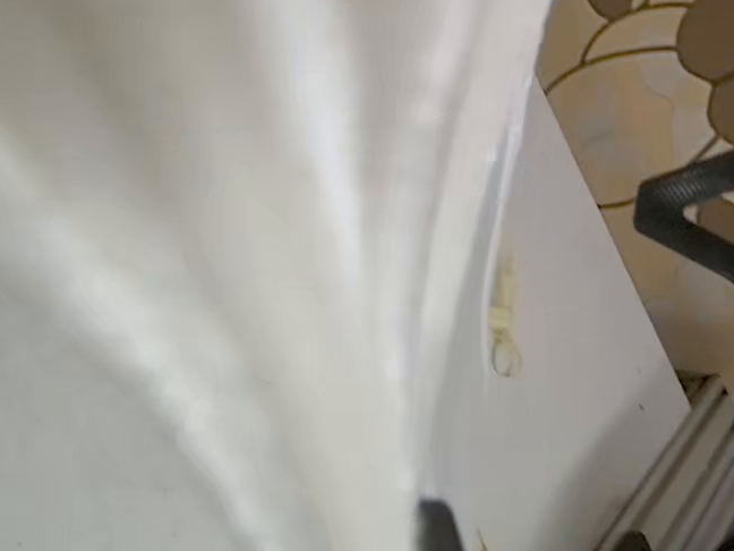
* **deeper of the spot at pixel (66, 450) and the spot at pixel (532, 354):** the spot at pixel (532, 354)
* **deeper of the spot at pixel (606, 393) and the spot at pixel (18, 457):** the spot at pixel (606, 393)
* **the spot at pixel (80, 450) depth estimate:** 41.4 cm
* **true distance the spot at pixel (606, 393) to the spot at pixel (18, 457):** 45.7 cm
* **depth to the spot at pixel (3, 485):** 39.3 cm
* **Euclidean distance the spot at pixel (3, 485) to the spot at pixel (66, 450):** 3.0 cm
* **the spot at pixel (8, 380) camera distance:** 40.0 cm
